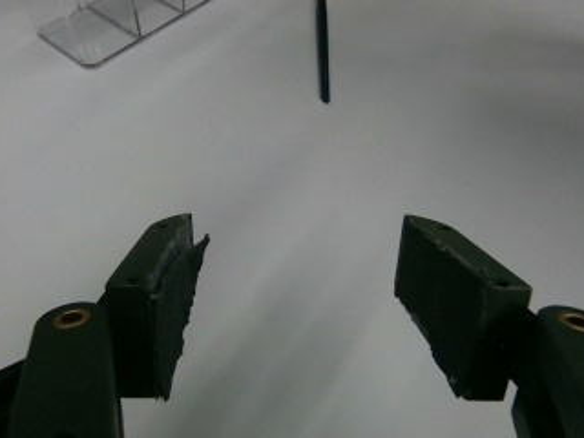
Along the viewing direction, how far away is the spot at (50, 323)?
About 6.4 cm.
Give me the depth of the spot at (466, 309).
About 7.6 cm.
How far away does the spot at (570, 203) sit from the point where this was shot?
About 23.6 cm.
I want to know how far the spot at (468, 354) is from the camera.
About 7.5 cm.
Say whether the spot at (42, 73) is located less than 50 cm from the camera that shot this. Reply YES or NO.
YES.
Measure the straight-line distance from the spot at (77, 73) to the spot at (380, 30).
About 21.7 cm.
